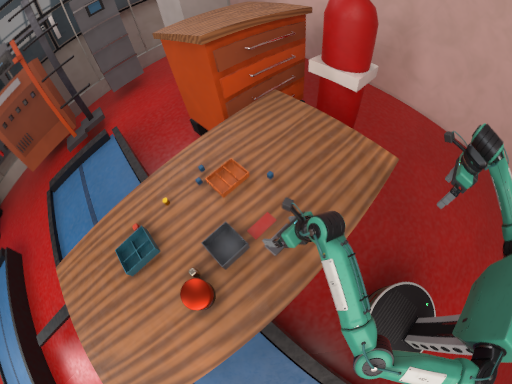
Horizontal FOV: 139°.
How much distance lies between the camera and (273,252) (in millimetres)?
677

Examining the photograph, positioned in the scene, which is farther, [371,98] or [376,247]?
[371,98]

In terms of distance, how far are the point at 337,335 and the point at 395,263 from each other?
72.8 cm

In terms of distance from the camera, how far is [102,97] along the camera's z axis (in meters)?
3.535

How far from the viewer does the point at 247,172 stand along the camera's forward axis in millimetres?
891

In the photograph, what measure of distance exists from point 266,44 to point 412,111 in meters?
2.374

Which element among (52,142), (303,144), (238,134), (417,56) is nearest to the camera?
(303,144)

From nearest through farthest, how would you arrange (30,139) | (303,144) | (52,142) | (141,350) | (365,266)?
(141,350)
(303,144)
(365,266)
(30,139)
(52,142)

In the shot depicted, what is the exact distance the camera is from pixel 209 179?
912 mm

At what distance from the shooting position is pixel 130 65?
2.939 metres

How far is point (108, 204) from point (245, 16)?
6.377ft

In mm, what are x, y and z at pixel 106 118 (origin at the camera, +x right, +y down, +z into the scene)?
(-2670, -1313, 2951)

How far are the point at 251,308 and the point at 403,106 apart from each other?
3.189 metres

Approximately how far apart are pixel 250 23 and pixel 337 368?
242.8 centimetres

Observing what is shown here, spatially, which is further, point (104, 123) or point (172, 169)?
point (104, 123)

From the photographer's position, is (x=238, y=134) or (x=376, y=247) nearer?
(x=238, y=134)

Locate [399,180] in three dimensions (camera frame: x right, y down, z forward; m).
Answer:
(1.421, -0.114, 1.755)

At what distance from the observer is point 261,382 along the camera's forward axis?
34.33 inches

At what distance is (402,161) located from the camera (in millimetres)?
1866

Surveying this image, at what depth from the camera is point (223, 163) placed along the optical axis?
3.149ft

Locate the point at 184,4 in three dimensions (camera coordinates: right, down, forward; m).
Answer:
(-0.802, -2.104, 1.607)

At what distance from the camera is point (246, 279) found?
2.245 feet

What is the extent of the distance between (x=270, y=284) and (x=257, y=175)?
454 millimetres
